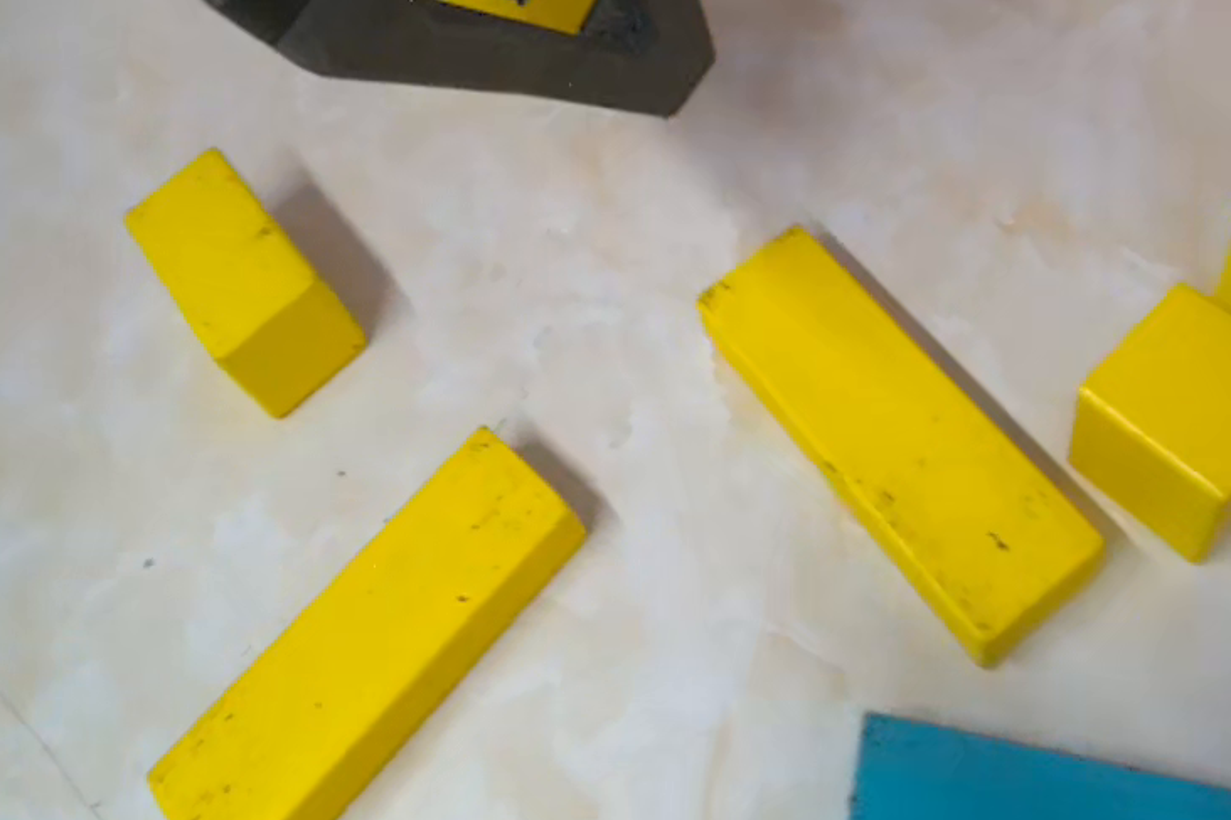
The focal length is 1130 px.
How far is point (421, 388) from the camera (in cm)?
27.0
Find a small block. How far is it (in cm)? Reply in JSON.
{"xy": [332, 697], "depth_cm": 21.8}
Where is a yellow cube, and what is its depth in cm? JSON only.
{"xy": [1198, 403], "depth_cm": 19.5}
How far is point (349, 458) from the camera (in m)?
0.26
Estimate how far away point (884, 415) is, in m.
0.22
